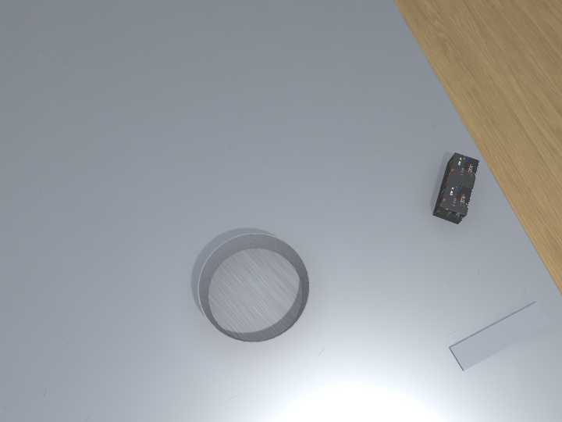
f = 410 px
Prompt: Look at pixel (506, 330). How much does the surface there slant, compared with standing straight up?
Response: 90 deg

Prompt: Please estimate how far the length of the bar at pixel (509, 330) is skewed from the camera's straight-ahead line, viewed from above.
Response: 63 deg

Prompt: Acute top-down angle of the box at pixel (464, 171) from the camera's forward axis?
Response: 21 deg

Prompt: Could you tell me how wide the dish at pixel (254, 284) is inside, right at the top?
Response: 0.13 m

